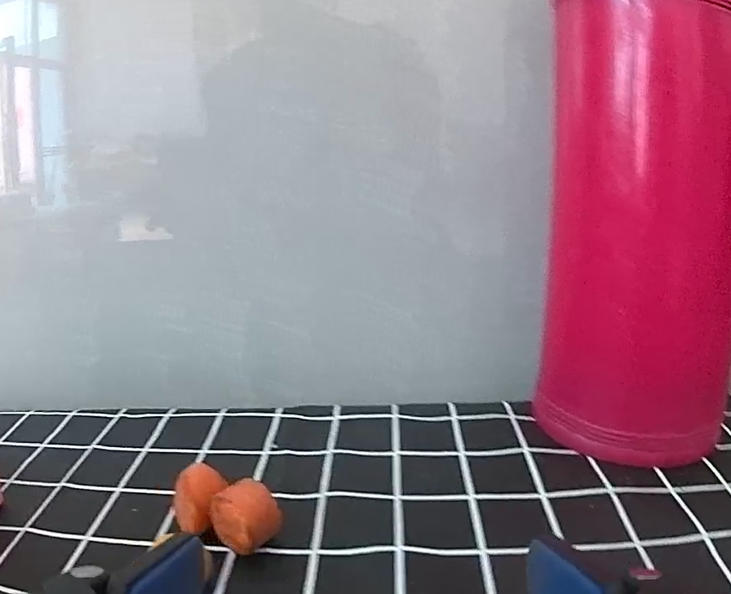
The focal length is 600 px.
Work out how far the spot at (233, 241) is from the camera's viewpoint. No need to be exact. Say it as you would aloud.
Forty-three centimetres.
Which lies at a shorter distance from the camera: the spot at (516, 520) or the spot at (1, 264)?
The spot at (516, 520).
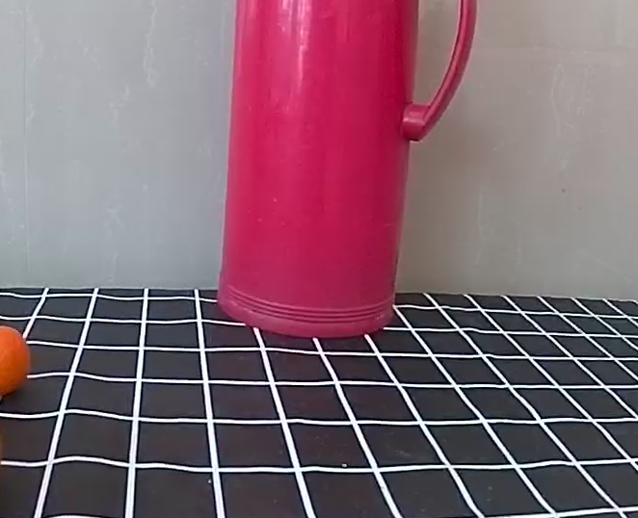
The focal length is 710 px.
Work out how far the spot at (486, 273) is from the camera's viewpoint. No need to be exact. Say it as you would aloud.
Sixty-five centimetres.
Which lies at a shorter distance from the camera: the spot at (40, 436) or the spot at (533, 250)?
The spot at (40, 436).
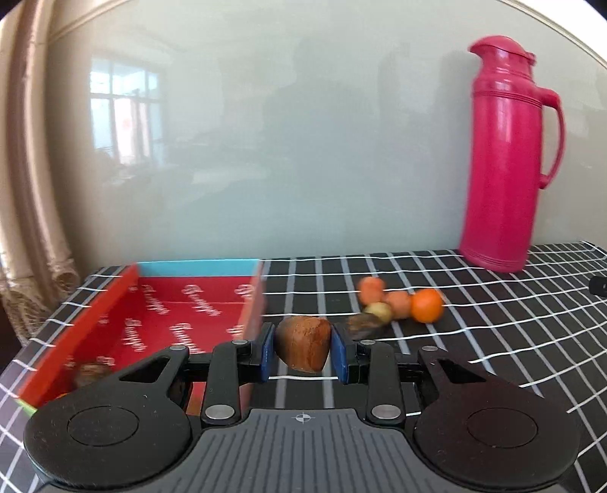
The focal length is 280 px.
Work out how far the spot at (509, 190) is from the camera's viewpoint. No need to be exact. Say it as you would aloud.
Thirty-three centimetres.
Which lies at a shorter distance from the camera: the spot at (362, 329) or the spot at (364, 189)?
The spot at (362, 329).
